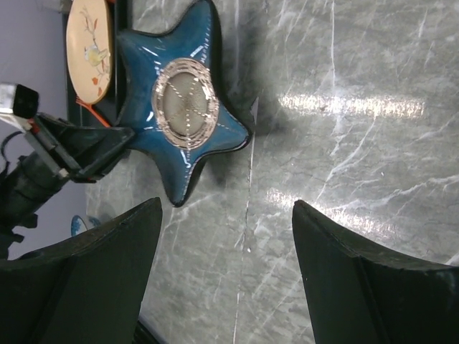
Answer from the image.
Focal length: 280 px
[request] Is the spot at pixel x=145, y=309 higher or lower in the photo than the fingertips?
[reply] lower
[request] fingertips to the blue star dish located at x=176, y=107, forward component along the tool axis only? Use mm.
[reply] 185
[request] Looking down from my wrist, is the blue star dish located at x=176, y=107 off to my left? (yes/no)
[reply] yes
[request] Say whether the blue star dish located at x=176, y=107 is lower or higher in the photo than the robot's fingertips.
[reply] higher
